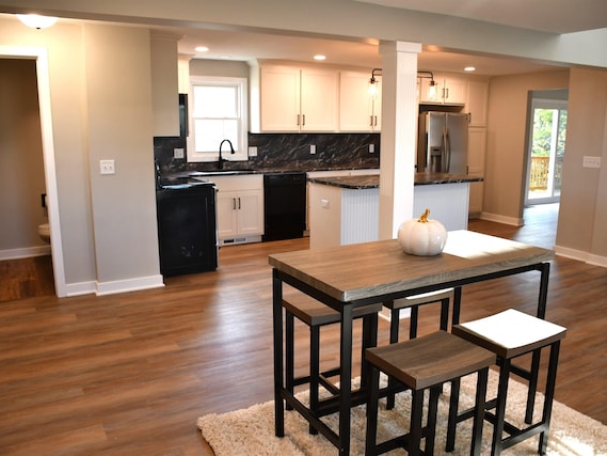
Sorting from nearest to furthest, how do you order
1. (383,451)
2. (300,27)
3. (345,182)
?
(383,451) → (300,27) → (345,182)

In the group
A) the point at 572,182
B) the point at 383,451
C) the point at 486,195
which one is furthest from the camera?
the point at 486,195

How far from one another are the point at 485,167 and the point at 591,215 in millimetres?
2783

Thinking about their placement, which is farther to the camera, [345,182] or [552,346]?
[345,182]

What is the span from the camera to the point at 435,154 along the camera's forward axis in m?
7.71

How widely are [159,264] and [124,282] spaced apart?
356 mm

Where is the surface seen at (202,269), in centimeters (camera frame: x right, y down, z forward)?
(-101, 42, 536)

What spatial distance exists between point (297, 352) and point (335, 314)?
44.6 inches

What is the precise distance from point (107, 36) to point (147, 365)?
2.66 metres

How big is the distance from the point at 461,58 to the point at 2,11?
4.93 meters

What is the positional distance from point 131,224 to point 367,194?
2.14m

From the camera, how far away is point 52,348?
3.57m

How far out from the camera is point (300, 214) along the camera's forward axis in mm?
6933

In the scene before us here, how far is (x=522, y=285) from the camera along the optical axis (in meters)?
4.97

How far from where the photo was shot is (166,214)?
5014 mm

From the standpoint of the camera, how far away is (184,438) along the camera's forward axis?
255 centimetres

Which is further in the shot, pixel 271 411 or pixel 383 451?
pixel 271 411

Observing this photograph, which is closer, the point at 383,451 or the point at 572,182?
the point at 383,451

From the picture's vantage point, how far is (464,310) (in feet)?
14.1

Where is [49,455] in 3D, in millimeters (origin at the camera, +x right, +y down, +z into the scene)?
(-1144, 1025, 2430)

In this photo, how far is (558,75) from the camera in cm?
720

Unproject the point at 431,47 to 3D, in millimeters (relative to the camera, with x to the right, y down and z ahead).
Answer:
(948, -1335, 3919)

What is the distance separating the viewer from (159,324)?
13.1 feet
